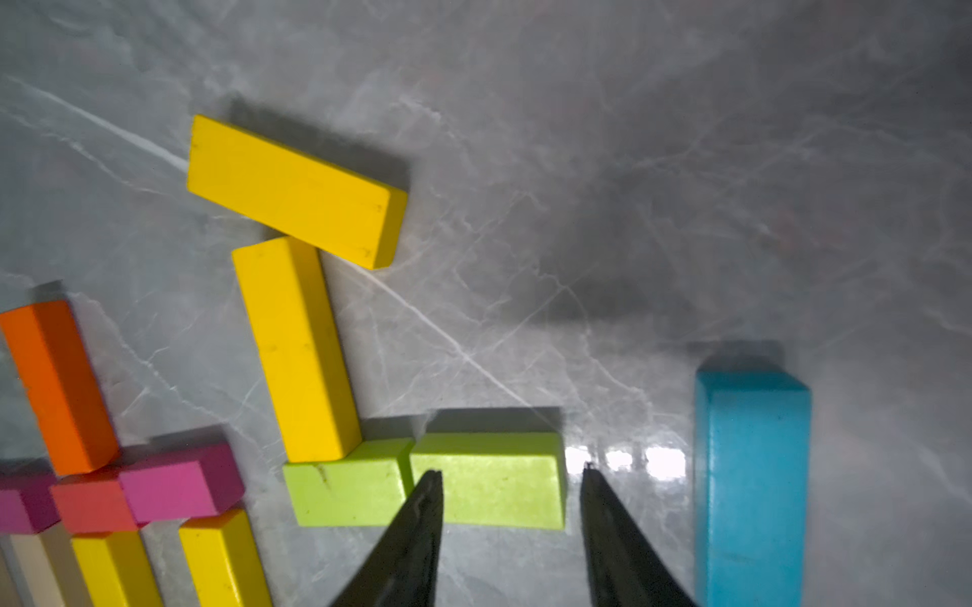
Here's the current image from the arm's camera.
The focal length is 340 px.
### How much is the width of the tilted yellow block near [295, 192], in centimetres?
3.1 cm

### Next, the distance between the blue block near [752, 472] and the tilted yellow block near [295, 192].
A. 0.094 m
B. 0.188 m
B. 0.188 m

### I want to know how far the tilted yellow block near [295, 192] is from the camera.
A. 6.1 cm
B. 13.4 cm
B. 13.4 cm

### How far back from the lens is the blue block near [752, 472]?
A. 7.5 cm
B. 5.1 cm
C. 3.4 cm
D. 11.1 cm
D. 11.1 cm

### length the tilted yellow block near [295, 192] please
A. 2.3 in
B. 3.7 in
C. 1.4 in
B. 3.7 in

